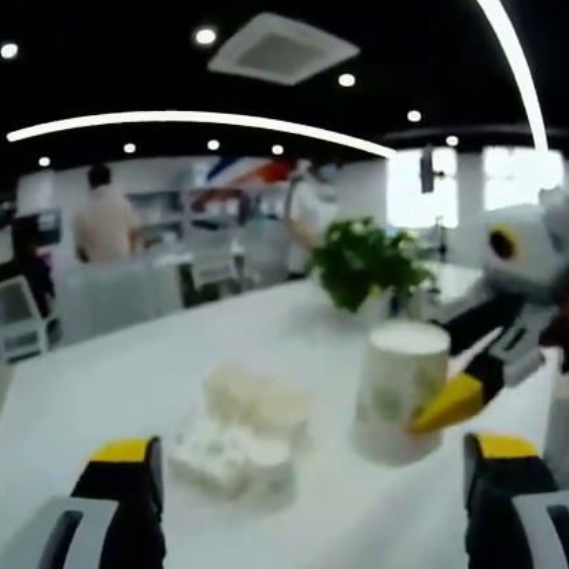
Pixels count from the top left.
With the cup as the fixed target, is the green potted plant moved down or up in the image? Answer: Down.
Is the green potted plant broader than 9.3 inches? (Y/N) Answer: Y.
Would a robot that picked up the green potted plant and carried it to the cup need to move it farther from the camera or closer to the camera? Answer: Closer.
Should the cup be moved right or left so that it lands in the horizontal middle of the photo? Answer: Left.
